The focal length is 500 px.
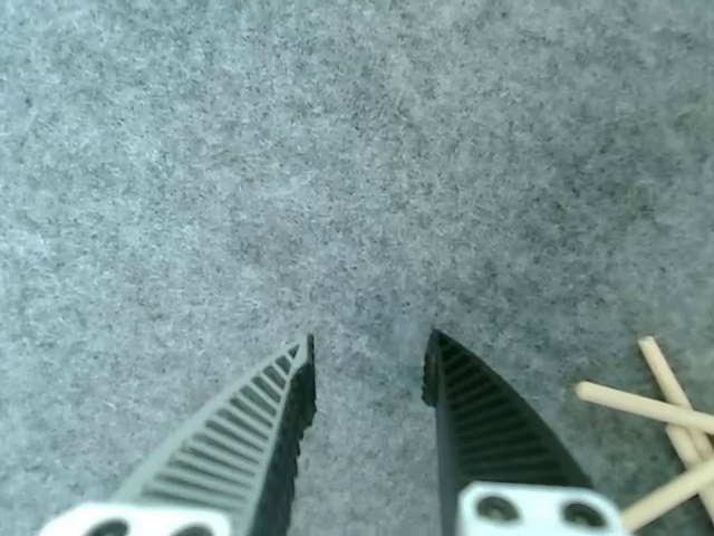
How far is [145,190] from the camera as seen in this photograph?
0.15 metres

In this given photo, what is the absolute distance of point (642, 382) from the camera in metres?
0.16

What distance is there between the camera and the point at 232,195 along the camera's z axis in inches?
6.04

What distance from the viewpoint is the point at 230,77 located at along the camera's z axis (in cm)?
15.2

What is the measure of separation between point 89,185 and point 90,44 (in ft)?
0.14

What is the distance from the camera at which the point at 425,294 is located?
0.16 metres

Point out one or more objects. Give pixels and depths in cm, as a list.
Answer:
- fuzzy grey worktop (336, 169): 15.4 cm

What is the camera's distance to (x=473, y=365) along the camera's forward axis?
113mm

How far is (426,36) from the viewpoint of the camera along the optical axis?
0.502 feet

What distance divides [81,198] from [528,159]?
136 millimetres

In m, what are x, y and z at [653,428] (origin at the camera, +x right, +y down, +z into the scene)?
(0.094, 0.050, 0.159)

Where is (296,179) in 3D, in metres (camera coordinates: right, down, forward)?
(-0.018, -0.027, 0.154)

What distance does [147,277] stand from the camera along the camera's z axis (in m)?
0.15

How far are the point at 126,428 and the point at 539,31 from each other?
175 mm

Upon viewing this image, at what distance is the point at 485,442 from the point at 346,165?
94 mm
